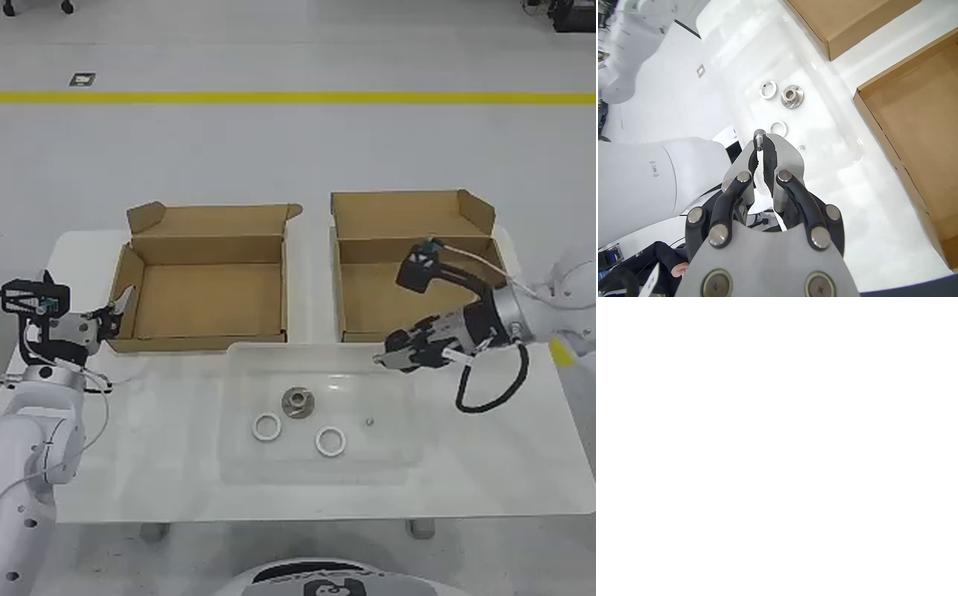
The picture puts the small steel bolt located at (759, 137) at a depth of 129 mm.
Pixel (764, 143) sits 126 mm from the camera.
Seen from the camera, the flanged metal hub located at (791, 97) lies at a depth of 305 mm.
The picture puts pixel (869, 30) at a depth of 238 mm.
The distance from the camera to pixel (632, 110) comes out to 2372 mm.
Measured from the camera, pixel (719, 167) is 435 mm away.
The distance from the camera to pixel (750, 61) is 386 mm.
Pixel (667, 134) appears at a camera distance of 1883 mm.
